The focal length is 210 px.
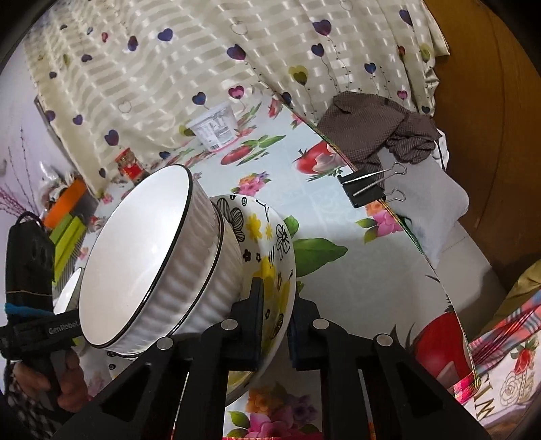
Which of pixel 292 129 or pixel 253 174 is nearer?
pixel 253 174

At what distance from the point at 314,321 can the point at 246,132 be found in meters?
0.46

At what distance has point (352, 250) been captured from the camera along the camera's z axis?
144 millimetres

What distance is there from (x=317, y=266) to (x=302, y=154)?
175 mm

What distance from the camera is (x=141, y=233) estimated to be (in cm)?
14.1

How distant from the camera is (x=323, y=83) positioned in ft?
1.75

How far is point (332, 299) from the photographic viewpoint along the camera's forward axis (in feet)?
0.41

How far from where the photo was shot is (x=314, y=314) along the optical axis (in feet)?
0.28

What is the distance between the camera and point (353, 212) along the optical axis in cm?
16.9

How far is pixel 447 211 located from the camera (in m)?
0.37

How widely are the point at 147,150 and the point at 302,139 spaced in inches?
24.91

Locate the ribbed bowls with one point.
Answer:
(135, 257)

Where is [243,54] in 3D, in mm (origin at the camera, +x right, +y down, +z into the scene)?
(-84, -552, 477)

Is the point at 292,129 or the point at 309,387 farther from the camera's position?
the point at 292,129

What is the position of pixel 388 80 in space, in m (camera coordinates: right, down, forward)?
(0.428, -0.538, 0.514)

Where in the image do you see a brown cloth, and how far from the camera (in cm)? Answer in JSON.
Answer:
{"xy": [375, 131], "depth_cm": 46.4}

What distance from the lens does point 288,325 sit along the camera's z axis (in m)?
0.09

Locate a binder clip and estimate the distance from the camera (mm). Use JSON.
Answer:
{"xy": [369, 186], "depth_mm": 174}

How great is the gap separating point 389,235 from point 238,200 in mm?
118

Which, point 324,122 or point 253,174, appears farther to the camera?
point 324,122
